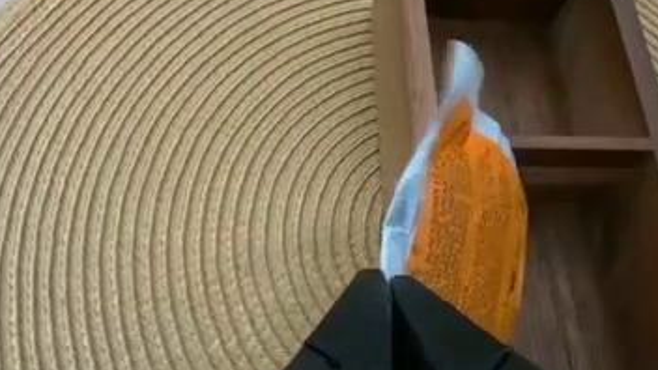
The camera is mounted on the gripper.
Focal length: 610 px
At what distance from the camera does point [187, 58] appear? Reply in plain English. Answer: In camera coordinates, point [187, 58] has a depth of 22.8 centimeters.
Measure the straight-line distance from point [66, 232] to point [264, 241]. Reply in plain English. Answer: The straight-line distance between point [66, 232] and point [264, 241] is 6.4 centimeters.
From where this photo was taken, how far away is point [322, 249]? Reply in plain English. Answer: Point [322, 249] has a depth from the camera of 20.4 centimeters.
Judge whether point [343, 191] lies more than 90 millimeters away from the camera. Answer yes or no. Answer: Yes.
